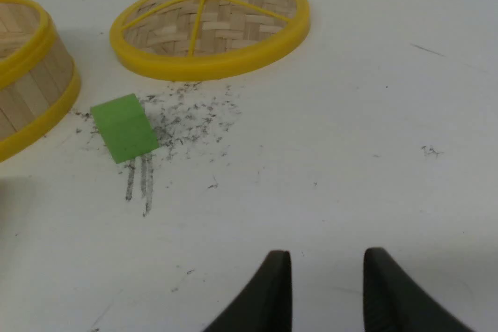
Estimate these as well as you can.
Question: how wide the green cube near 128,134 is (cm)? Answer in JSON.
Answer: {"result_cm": 3.4}

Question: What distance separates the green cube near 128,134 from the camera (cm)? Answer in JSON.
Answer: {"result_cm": 31.9}

